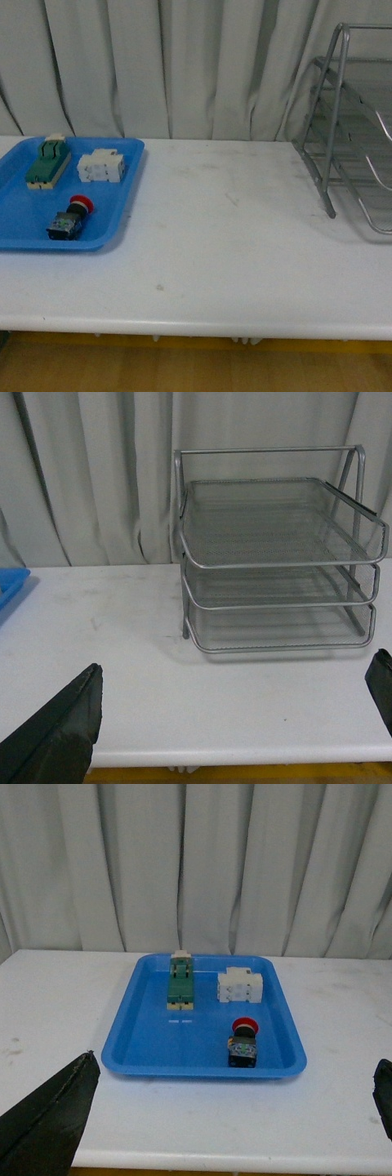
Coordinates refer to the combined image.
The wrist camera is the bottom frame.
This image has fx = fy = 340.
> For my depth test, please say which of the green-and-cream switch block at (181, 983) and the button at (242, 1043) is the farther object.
the green-and-cream switch block
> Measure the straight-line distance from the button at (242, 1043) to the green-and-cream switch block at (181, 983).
183 millimetres
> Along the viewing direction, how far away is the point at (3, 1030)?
526 millimetres
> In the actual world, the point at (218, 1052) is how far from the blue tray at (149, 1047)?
100 millimetres
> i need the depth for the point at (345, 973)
696 millimetres
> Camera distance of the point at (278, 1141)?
367 millimetres
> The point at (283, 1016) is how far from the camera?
517 millimetres
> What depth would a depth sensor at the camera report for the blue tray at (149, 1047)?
494 millimetres
